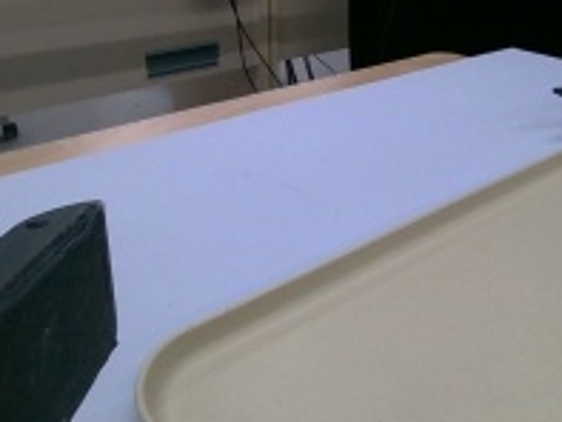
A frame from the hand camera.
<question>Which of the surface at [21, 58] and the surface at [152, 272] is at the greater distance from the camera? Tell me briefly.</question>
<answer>the surface at [21, 58]</answer>
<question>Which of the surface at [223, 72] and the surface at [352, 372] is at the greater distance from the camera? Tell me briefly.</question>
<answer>the surface at [223, 72]</answer>
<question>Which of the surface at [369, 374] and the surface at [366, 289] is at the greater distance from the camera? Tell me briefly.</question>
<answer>the surface at [366, 289]</answer>
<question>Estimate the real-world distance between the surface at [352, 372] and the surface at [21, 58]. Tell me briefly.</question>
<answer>They're about 129.9cm apart.</answer>
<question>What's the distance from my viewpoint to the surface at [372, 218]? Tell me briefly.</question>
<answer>About 34.9cm.</answer>
